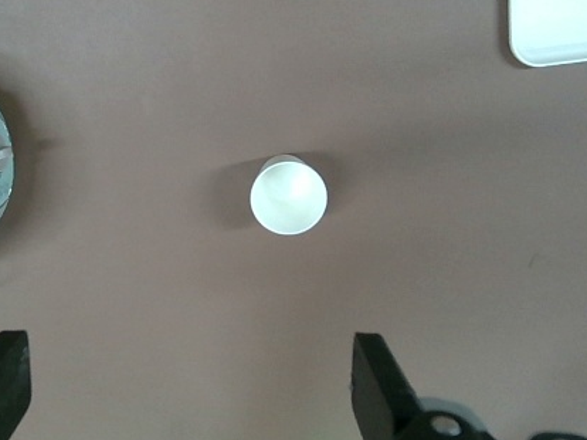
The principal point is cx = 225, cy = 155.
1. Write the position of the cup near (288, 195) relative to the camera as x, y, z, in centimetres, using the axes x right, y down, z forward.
(6.3, 4.0, 55.5)
